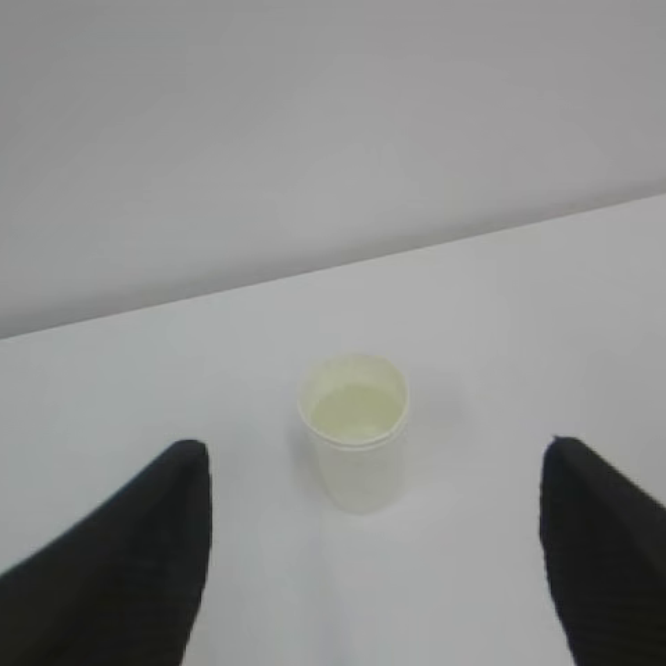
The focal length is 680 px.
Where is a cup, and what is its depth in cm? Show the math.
Location: (355, 394)
Edge pixels: (353, 354), (353, 512)
Apparent size = 512 - 354 = 158 px
Physical size ≈ 10.1 cm
Depth = focal length × physical size / apparent size = 680 × 10.1 / 158 = 43.5 cm
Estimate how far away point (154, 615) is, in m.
0.09
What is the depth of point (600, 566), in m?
0.09
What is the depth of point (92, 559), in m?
0.08
